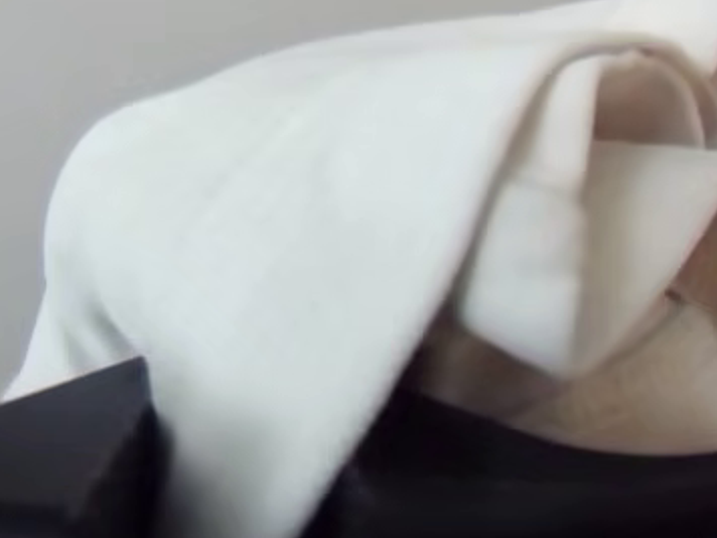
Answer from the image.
What's the depth of point column 13, row 99 in this frame in metres? Number only.
=> 0.26
Give me the range from the camera to point column 9, row 307. (Unit: metres) Number only.
=> 0.31
closer to camera: point column 83, row 436 or point column 105, row 19?
=> point column 83, row 436
Estimate how far point column 9, row 307 lies from point column 105, row 19 in the physical scene. (Unit: metres) Number only.
=> 0.15
Give me the range from the camera to point column 11, row 359. (Unit: metres) Number only.
=> 0.32
how far point column 11, row 359 from point column 13, row 99
(Unit: metres) Number only.
=> 0.14
What's the range from the camera to point column 95, row 1 in metres? Number only.
=> 0.26
